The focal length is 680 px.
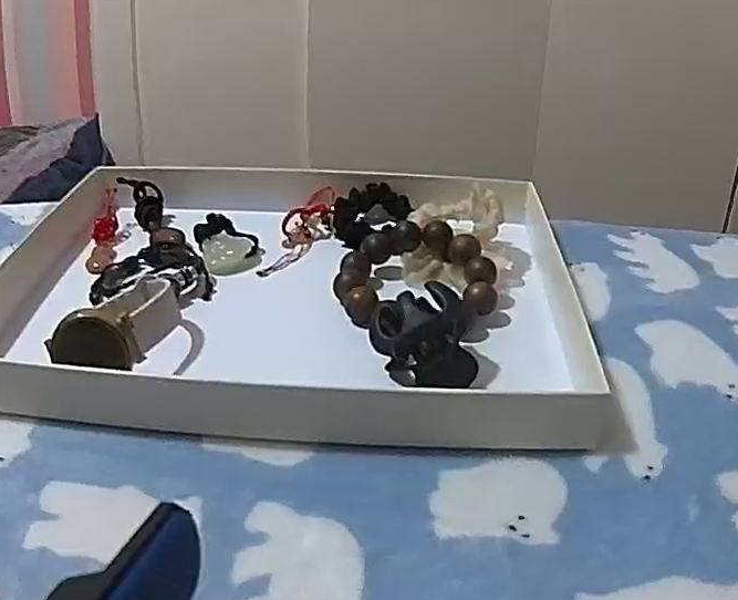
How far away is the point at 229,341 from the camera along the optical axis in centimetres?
36.5

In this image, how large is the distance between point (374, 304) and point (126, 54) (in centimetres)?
96.5

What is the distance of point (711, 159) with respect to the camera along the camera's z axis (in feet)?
3.74

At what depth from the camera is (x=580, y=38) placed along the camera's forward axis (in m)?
1.07

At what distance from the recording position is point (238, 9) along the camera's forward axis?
106.8 centimetres

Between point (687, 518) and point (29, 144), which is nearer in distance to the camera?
point (687, 518)

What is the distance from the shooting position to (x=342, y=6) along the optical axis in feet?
3.48

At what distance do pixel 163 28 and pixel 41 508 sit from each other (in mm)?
1021

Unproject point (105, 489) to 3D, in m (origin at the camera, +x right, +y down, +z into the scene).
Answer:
(-0.116, 0.081, 0.273)

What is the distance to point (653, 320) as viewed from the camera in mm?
383

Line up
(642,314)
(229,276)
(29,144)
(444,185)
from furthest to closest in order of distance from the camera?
(29,144)
(444,185)
(229,276)
(642,314)

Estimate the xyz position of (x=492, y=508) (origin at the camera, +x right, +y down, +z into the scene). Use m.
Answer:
(0.050, 0.086, 0.269)

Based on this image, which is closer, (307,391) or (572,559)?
(572,559)

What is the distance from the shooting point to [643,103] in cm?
110.9

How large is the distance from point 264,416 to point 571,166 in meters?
1.02

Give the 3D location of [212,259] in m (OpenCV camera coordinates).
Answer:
(-0.100, -0.025, 0.426)

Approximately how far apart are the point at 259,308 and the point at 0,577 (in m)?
0.21

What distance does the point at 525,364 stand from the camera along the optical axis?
0.35 m

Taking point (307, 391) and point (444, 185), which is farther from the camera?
point (444, 185)

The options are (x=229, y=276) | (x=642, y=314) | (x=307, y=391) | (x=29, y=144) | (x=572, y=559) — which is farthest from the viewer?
(x=29, y=144)

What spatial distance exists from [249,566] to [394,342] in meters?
0.13

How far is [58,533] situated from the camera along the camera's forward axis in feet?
0.82

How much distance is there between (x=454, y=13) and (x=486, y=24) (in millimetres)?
58
